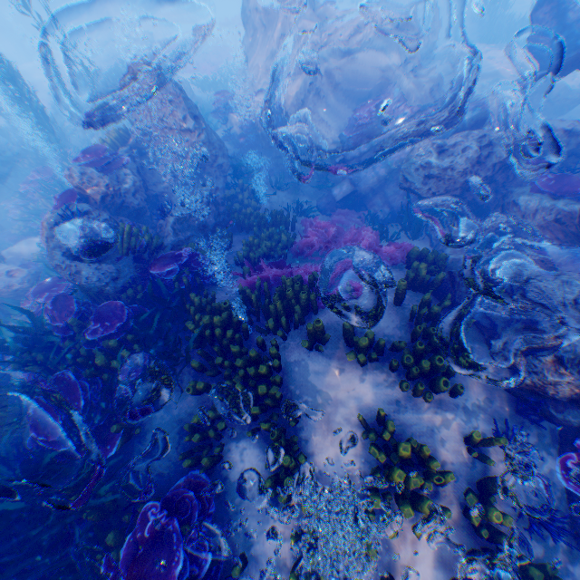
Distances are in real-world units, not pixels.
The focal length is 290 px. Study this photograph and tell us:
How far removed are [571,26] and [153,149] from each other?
14.2 meters

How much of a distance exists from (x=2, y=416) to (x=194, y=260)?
17.0 ft

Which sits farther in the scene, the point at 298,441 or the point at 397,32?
the point at 397,32

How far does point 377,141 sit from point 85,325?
1102 centimetres

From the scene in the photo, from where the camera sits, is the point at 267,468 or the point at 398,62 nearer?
the point at 267,468

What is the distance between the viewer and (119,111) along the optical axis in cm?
2066

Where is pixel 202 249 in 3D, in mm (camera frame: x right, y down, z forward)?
(-2339, -1079, 7758)

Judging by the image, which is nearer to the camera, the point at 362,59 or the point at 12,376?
the point at 12,376

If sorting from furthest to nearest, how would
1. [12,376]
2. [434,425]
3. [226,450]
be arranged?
[12,376], [226,450], [434,425]

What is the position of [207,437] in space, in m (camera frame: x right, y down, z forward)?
(-1.40, 2.52, 4.96)

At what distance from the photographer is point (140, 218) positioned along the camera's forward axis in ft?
30.1

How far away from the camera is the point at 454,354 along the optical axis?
17.5ft

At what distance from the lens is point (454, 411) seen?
465 cm

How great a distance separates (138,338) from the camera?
564 centimetres

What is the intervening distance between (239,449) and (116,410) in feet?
7.75

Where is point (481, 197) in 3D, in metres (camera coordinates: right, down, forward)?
(5.74, -2.78, 8.69)

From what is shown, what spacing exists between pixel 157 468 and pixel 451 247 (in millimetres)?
8459

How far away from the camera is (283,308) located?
5.69 m

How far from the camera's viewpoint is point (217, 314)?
544 cm

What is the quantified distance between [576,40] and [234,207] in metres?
11.8

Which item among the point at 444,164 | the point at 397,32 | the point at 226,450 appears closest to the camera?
the point at 226,450

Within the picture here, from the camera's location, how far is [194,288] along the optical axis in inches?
277

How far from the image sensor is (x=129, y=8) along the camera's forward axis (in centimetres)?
3038
